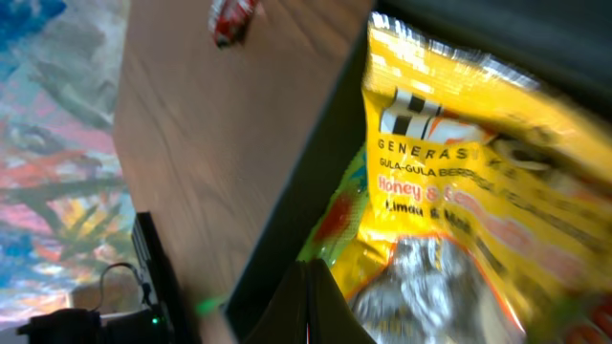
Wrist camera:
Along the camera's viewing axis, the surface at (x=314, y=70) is 23.6 cm out.
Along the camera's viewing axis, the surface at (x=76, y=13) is 79.8 cm out.
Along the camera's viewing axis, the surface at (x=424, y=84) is 10.6 cm out.
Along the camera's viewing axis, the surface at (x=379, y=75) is 11.1 cm out.
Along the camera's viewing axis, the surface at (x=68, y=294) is 140.2 cm out.
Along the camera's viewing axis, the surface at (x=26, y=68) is 81.3 cm out.
